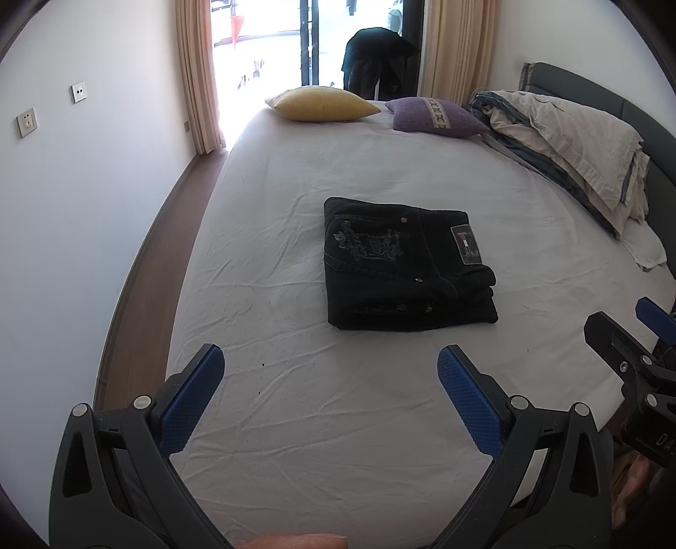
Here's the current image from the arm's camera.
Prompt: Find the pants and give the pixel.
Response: [405, 262]

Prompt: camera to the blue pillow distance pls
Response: blue pillow not visible

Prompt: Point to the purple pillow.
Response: [435, 115]

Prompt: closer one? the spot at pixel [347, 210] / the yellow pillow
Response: the spot at pixel [347, 210]

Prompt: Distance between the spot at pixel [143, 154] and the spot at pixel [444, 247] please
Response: 1843mm

